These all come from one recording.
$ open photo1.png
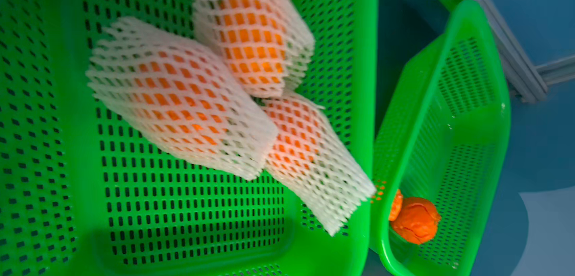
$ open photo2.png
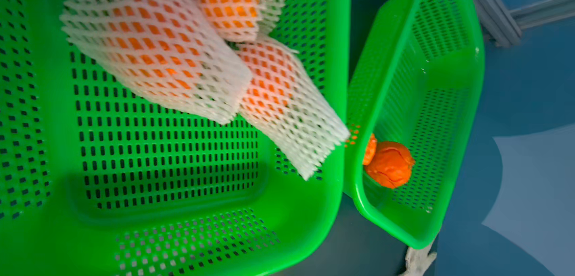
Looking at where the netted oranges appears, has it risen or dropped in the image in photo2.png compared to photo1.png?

risen

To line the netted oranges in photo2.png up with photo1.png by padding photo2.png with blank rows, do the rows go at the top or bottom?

top

